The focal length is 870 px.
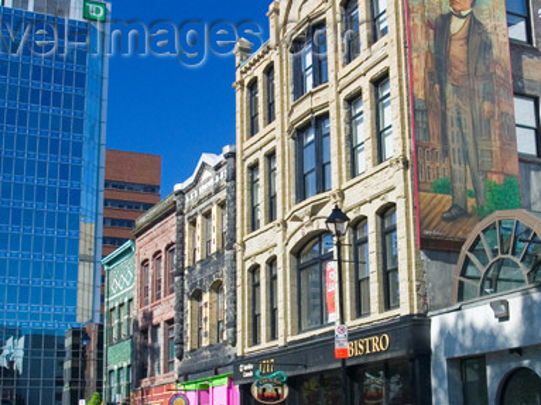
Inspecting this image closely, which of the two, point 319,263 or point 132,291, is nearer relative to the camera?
point 319,263

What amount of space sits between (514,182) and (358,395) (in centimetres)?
785

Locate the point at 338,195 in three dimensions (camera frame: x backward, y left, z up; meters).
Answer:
(-27.15, -2.11, 0.22)

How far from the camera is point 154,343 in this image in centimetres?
4427

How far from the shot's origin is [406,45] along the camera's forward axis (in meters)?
24.8

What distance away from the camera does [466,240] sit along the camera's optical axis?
73.7 feet

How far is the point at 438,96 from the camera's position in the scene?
24.9 meters

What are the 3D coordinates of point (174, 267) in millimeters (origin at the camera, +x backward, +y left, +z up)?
(-41243, 4476, -3046)

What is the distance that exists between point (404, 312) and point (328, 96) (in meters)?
8.52

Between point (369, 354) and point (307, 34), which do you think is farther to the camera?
point (307, 34)

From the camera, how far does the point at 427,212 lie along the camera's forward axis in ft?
77.9

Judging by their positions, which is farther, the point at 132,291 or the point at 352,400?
the point at 132,291

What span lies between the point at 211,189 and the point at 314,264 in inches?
399

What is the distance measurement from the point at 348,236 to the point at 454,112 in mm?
4945

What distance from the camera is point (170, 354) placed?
4228 centimetres

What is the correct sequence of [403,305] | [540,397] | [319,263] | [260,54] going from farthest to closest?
[260,54] > [319,263] > [403,305] > [540,397]

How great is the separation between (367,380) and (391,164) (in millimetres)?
6414

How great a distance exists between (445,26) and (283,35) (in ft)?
27.4

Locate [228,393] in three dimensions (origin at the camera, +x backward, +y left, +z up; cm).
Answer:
(-3457, 167, -753)

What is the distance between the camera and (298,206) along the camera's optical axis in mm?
29555

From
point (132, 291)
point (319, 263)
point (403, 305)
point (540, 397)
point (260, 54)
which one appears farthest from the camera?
point (132, 291)

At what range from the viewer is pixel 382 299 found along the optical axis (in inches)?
972

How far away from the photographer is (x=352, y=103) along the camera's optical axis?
1094 inches
